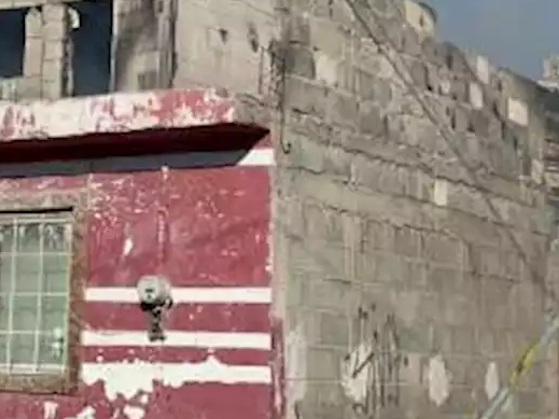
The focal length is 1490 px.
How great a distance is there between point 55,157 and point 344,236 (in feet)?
7.53

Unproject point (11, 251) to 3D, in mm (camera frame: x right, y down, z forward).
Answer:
(-2119, 330, 11697)

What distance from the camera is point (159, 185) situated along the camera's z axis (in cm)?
1097

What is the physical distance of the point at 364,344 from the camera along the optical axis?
1138cm

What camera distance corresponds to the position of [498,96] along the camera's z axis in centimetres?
1393

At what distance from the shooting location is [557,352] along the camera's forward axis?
14.7 meters

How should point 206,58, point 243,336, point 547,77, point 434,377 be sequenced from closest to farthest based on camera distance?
point 243,336 < point 434,377 < point 547,77 < point 206,58

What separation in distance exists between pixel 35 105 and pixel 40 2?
15038 millimetres

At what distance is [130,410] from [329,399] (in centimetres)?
145

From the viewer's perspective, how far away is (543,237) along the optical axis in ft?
47.7

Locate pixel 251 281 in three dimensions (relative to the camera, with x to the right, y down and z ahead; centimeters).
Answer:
(-20, 51, 1047)

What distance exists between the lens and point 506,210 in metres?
13.8

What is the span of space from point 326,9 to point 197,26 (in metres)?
11.3

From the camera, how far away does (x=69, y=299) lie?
36.9 ft

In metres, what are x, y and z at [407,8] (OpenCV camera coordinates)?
(1.05, -1.67, 12.57)

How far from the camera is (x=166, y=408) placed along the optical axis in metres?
10.7

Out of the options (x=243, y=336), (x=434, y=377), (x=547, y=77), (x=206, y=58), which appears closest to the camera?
(x=243, y=336)

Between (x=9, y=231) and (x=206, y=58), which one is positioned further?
(x=206, y=58)

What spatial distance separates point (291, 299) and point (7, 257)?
2.54 metres

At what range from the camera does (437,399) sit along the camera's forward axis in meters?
12.4

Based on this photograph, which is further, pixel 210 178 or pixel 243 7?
pixel 243 7

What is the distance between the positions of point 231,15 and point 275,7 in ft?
39.9
